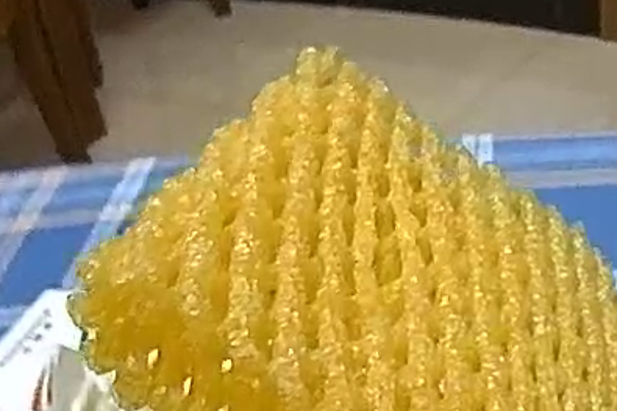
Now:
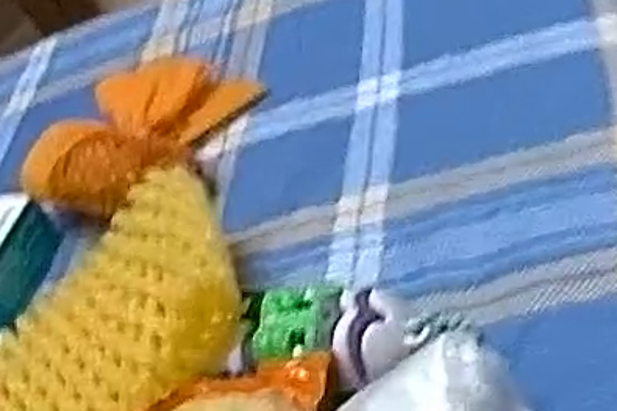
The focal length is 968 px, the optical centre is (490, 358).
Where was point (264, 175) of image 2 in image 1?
hidden
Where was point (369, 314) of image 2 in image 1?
out of view
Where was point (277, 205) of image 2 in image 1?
hidden
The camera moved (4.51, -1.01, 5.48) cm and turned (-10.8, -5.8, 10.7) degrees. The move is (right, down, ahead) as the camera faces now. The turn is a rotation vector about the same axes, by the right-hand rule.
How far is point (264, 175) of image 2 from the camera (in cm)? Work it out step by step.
Match in image 1: hidden, so can't triangulate
Depth by eye ≈ 24.6 cm
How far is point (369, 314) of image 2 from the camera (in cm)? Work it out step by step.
Match in image 1: out of view, so can't triangulate
Depth by eye ≈ 18.1 cm
